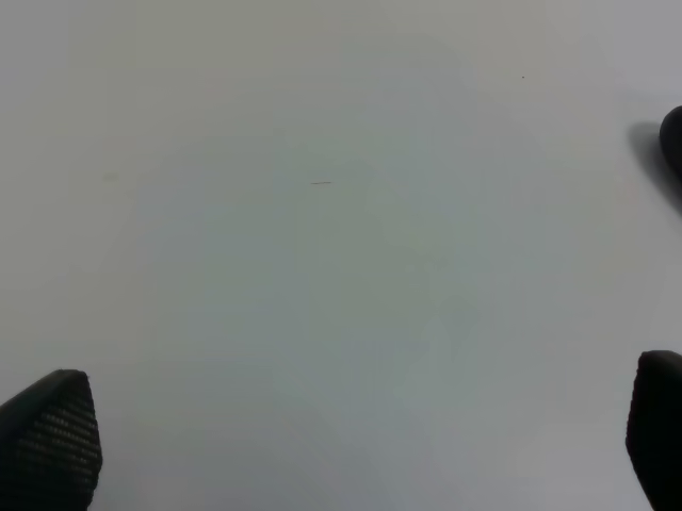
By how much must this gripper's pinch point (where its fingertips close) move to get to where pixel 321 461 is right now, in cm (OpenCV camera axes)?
(-1.6, 8.1, 22.7)

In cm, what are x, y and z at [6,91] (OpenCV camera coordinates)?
(-24.5, -12.1, 47.6)

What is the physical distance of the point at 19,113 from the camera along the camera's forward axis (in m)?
0.47

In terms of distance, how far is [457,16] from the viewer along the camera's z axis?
1.832 ft

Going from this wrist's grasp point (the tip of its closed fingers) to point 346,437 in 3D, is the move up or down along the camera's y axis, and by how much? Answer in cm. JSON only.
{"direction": "down", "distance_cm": 7.0}

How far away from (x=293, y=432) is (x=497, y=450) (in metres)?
0.11

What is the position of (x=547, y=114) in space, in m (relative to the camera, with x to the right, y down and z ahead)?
(0.155, -0.109, 0.501)

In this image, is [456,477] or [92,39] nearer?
[456,477]

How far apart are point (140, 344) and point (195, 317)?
0.112 ft

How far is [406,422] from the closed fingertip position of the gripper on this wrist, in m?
0.25

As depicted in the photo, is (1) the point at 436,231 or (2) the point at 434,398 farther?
(1) the point at 436,231

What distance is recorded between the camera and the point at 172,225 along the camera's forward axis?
0.42 metres

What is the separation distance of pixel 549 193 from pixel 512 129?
0.06 m

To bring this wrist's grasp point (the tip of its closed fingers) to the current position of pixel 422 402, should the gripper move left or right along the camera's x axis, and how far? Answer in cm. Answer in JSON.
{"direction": "right", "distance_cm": 4.1}

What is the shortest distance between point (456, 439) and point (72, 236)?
0.866 feet

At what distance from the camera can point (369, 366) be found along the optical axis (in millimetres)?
377

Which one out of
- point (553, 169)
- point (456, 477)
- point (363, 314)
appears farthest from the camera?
point (553, 169)

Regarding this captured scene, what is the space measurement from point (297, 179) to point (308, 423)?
0.17 meters

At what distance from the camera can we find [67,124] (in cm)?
46.3

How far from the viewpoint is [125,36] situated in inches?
20.30

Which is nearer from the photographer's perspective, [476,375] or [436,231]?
[476,375]

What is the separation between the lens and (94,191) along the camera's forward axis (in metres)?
0.43

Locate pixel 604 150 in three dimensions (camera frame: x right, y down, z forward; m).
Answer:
(0.192, -0.079, 0.484)

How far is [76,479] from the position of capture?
0.372 ft

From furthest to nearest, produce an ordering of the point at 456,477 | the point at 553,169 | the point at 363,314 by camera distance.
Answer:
the point at 553,169
the point at 363,314
the point at 456,477

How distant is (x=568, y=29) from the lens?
558 mm

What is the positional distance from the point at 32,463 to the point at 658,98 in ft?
1.76
